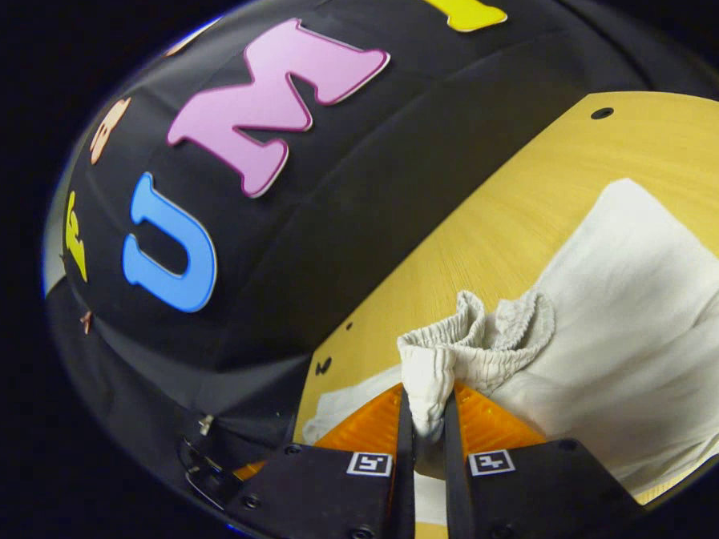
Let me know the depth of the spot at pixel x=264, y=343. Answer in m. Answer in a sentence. The depth of the spot at pixel x=264, y=343 is 0.637 m.
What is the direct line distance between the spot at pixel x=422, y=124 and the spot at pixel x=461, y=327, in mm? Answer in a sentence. The direct distance between the spot at pixel x=422, y=124 and the spot at pixel x=461, y=327 works out to 420 mm.
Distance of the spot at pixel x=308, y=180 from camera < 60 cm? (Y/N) Y.
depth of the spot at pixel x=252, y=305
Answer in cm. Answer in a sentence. Relative to the camera, the spot at pixel x=252, y=305 sits at a depth of 58.9 cm.
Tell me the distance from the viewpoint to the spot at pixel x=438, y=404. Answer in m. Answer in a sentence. Seen from the camera, the spot at pixel x=438, y=404 lies at a depth of 0.095 m.
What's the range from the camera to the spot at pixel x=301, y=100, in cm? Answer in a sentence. The estimated depth of the spot at pixel x=301, y=100 from the camera is 36.1 cm.
